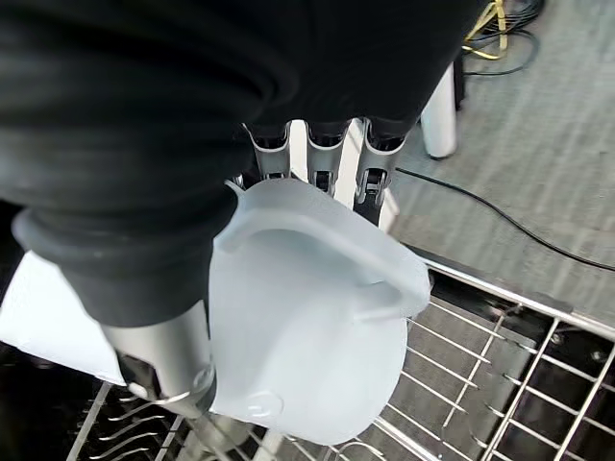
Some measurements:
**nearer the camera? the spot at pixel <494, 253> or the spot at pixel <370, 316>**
The spot at pixel <370, 316>.

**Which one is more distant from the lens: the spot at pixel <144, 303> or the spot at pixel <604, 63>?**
The spot at pixel <604, 63>.

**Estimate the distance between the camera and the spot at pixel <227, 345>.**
113 millimeters.

